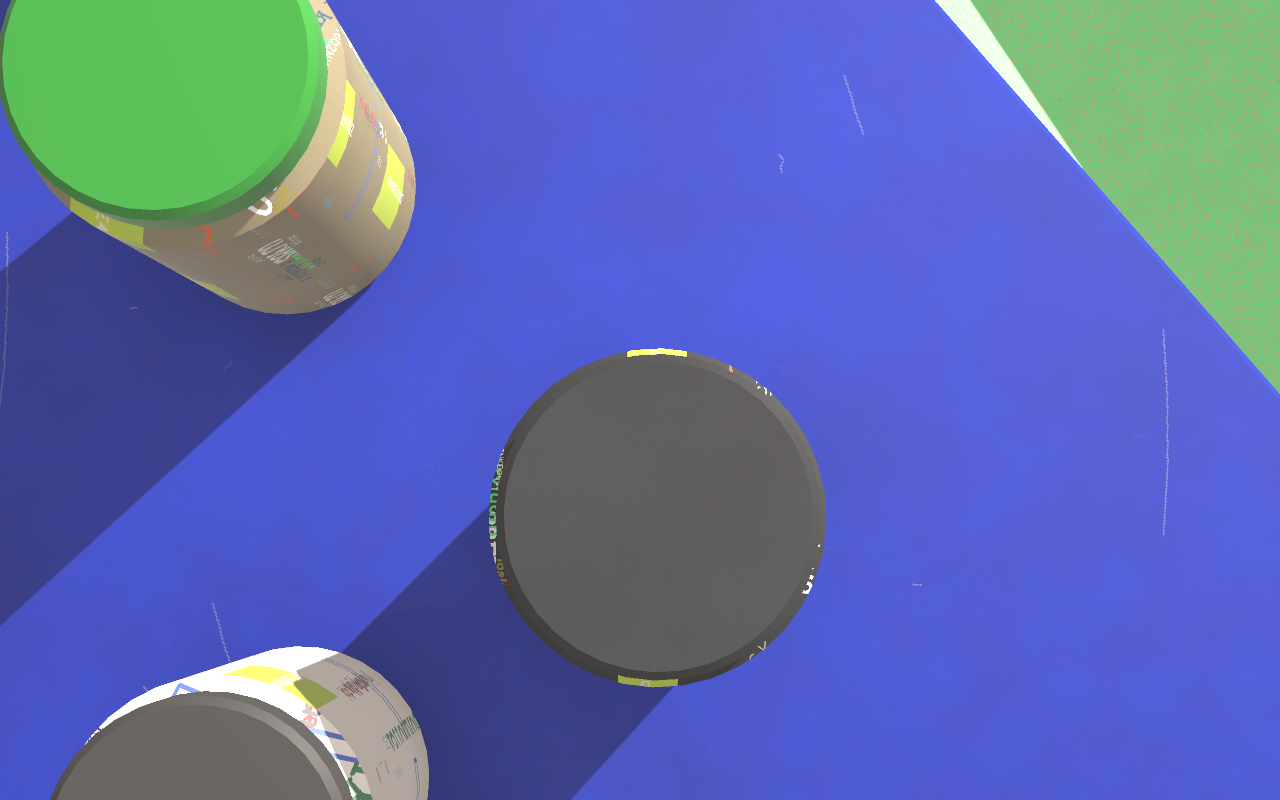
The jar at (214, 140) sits 378mm from the camera.
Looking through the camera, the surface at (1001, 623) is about 518mm away.
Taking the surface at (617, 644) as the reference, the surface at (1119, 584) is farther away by 151mm.
